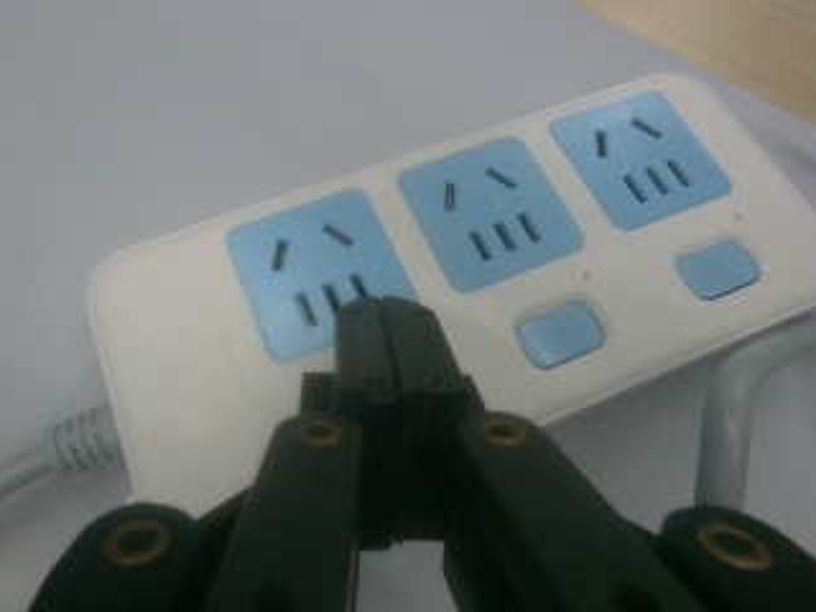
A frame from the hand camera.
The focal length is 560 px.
The blue switch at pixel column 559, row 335 would end up on which side, right or left, if the picture were turned through 360°?
=> Right.
If every pixel's y were replaced by height minus y, which side would the blue switch land on, right or left?
=> Right.
In pixel coordinates with the origin at the top-left and y increasing downward, which has the larger y value: the blue switch or the power strip?
=> The blue switch.
